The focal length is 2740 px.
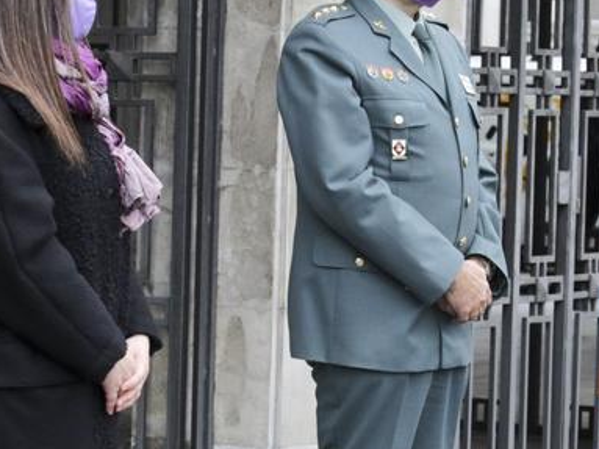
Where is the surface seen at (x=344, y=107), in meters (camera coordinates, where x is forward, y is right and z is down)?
(6.04, 0.10, -0.26)

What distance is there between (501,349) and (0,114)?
5360mm

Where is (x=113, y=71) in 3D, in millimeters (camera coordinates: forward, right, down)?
(8871, -599, -493)

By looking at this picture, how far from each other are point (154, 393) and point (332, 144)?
3.11 meters

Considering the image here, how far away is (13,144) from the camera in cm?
513

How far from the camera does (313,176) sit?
606 centimetres

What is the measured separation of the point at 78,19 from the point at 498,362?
5.10 meters

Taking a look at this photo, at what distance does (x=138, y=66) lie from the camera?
888 centimetres

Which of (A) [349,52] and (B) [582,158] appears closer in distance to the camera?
(A) [349,52]

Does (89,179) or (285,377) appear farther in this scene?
(285,377)

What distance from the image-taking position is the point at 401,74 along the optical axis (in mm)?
6166

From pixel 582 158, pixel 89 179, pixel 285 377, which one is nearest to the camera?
pixel 89 179

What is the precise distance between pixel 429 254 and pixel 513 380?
171 inches

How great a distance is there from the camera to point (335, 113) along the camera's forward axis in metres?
6.04

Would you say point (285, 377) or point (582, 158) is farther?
point (582, 158)

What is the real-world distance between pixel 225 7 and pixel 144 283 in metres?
0.94

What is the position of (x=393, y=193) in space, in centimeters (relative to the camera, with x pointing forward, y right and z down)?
(614, 21, -7)

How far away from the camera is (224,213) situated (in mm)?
8874

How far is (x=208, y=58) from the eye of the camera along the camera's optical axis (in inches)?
347

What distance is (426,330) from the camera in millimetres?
6158

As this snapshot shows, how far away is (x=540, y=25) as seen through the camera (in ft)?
34.8

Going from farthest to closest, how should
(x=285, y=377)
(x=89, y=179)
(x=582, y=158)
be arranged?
(x=582, y=158) > (x=285, y=377) > (x=89, y=179)

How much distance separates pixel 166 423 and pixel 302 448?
0.45 meters
